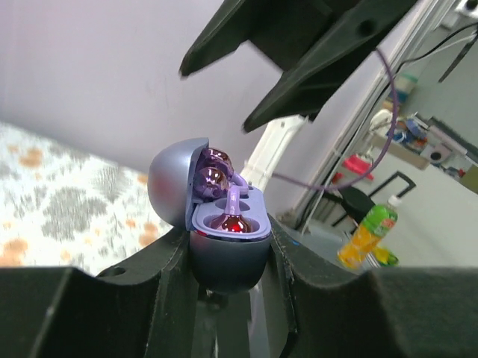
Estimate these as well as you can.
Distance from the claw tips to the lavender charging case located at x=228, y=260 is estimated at 0.062 m.
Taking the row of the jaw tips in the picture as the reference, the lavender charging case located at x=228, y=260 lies below it.
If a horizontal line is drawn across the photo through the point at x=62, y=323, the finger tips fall above it.
